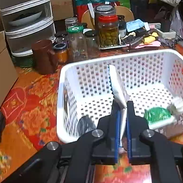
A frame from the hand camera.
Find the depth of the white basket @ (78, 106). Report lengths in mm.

403

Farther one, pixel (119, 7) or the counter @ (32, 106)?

pixel (119, 7)

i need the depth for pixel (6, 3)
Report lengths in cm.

42.5

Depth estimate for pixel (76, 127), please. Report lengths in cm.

32.9

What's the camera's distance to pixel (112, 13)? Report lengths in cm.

57.5

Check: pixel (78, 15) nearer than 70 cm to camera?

no

